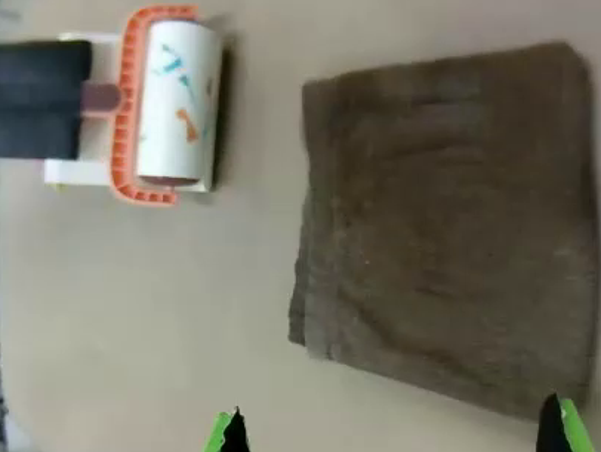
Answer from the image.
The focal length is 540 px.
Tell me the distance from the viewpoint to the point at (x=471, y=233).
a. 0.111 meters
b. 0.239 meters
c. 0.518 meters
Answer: b
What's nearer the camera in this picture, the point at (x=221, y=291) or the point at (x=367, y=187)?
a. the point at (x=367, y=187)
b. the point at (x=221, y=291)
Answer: a
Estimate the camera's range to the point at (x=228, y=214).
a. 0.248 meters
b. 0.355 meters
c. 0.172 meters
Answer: b
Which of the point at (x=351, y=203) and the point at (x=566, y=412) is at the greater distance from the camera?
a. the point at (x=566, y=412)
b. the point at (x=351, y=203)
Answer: b
